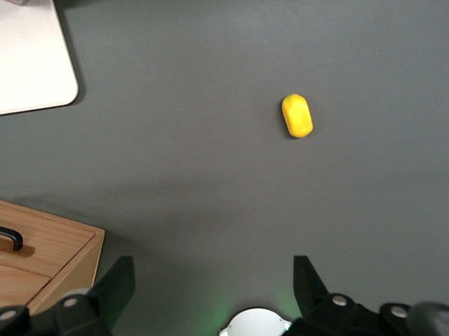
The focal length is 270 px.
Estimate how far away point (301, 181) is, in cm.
56.9
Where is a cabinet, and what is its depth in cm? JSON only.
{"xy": [50, 259], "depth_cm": 46.7}
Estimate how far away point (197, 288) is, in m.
0.65
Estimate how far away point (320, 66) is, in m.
0.50
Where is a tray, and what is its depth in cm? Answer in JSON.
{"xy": [36, 71], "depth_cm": 49.5}
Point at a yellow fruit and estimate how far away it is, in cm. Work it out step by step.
Location: (297, 115)
Opposite edges: (291, 94), (303, 137)
Span in the image = √((303 - 291)² + (137 - 94)²) = 45 px
Physical span ≈ 8.1 cm
Distance = focal length · physical span / span in the image = 270 · 8.1 / 45 = 48.6 cm
